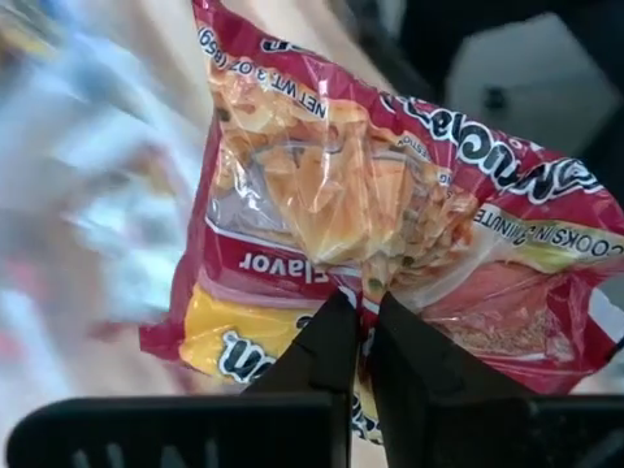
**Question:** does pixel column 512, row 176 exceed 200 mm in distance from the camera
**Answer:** no

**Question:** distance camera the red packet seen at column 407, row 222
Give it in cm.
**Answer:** From the lens, the red packet seen at column 407, row 222 is about 10.4 cm away.

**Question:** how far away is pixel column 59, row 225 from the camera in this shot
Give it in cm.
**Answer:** The z-distance from the camera to pixel column 59, row 225 is 35.2 cm.

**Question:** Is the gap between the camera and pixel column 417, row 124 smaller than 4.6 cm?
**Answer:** no

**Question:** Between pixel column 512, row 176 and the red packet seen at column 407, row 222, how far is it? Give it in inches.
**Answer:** Measured point to point, the red packet seen at column 407, row 222 and pixel column 512, row 176 are 1.3 in apart.

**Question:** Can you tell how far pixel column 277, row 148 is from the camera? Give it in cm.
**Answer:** In camera coordinates, pixel column 277, row 148 has a depth of 10.9 cm.

